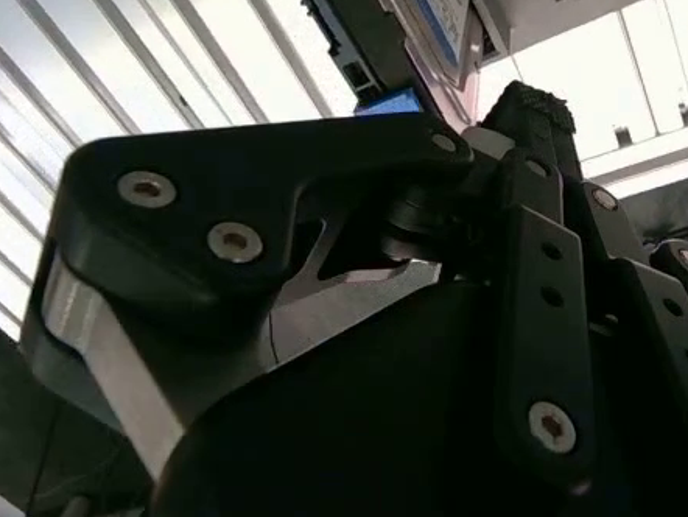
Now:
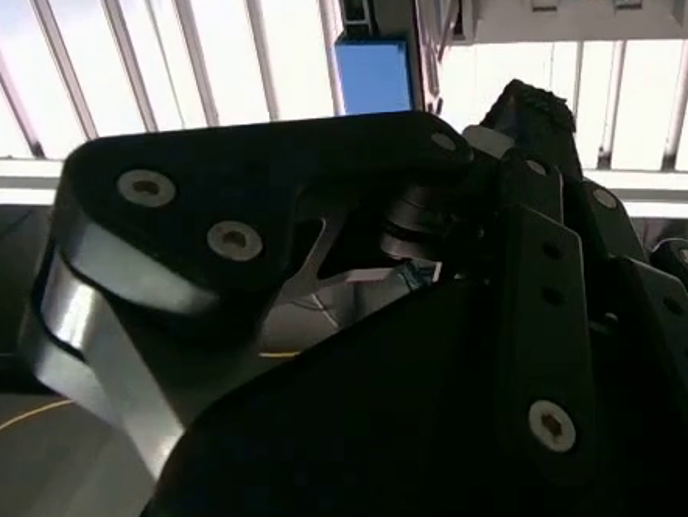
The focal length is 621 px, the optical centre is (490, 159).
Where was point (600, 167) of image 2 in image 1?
[686, 123]
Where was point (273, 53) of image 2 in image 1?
hidden
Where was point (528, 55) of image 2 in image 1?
[573, 42]
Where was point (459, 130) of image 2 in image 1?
hidden
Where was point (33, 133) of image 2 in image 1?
hidden
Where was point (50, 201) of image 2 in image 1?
hidden
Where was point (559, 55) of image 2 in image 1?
[603, 31]
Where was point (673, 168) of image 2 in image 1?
out of view
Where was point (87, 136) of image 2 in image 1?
hidden
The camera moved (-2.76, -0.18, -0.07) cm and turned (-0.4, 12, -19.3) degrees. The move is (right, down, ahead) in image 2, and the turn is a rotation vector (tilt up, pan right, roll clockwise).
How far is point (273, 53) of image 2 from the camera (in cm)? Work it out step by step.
In image 1: hidden, so can't triangulate
Depth by eye ~ 35.2 cm
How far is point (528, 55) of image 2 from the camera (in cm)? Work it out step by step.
In image 1: (573, 42)
Lens distortion: small
With the camera's turn undone = (573, 42) rotated by (0.4, -12, 19.3) degrees = (479, 51)
Disparity in x = 479 - 528 = -49 px
Pixels from centre = 479 - 490 = -11 px
Depth = (focal length * move right - pixels from centre * move ahead) / disparity = (621 * (-2.76) - (-11) * (-0.07)) / (-49) = (-1713.96 - 0.77) / (-49) = -1714.73 / (-49) = 35.0 cm
